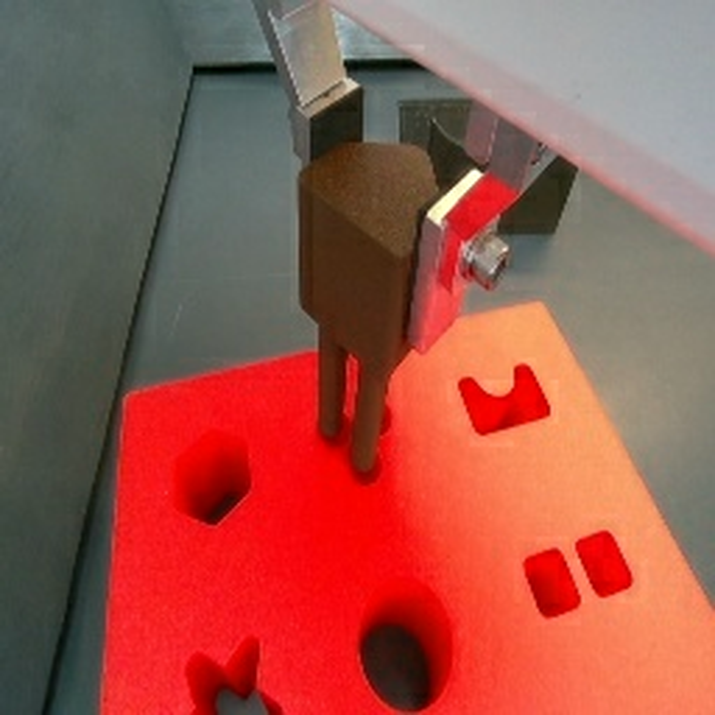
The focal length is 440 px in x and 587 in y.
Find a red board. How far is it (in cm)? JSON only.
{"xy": [529, 559], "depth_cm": 18.1}
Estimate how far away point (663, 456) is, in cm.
26.3
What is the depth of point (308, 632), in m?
0.164
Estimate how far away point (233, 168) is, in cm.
39.5
